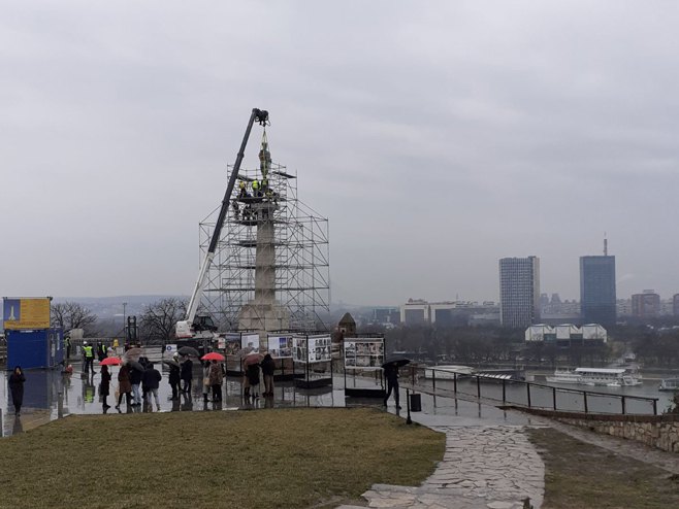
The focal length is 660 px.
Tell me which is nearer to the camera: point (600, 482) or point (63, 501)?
point (63, 501)

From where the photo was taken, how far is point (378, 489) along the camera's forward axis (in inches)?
334

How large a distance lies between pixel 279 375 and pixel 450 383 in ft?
19.1

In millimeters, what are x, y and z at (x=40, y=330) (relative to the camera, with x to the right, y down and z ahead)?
(-11915, 3025, 26141)

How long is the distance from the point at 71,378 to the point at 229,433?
13.9 m

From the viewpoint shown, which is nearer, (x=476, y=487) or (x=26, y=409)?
(x=476, y=487)

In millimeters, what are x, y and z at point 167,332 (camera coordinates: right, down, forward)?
(-15564, 7058, 59375)

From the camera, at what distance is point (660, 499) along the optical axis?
28.5 feet

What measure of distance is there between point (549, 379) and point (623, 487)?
61160 millimetres

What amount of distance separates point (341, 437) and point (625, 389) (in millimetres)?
50131

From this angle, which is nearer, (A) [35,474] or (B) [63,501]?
(B) [63,501]

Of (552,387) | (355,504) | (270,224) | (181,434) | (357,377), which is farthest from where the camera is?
(270,224)

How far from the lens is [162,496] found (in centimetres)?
821

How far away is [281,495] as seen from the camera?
832 cm

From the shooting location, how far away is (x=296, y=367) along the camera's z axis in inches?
922

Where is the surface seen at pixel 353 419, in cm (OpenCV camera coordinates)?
(31, 367, 1452)

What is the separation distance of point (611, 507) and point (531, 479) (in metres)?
1.49

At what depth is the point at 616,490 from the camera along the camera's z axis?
9000 millimetres

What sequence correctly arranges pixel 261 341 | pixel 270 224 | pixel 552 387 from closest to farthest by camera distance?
1. pixel 552 387
2. pixel 261 341
3. pixel 270 224

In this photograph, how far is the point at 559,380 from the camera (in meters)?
65.9

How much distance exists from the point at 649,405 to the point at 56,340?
74.2 feet

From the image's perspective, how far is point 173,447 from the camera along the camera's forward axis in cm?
1150

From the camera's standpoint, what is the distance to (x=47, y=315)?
26016 millimetres
